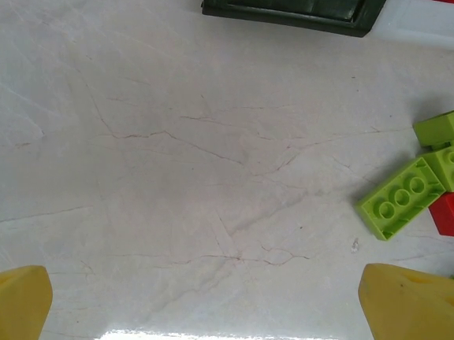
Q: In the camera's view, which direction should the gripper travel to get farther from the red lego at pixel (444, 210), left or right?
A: left
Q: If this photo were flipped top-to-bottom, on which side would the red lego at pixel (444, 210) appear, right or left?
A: right
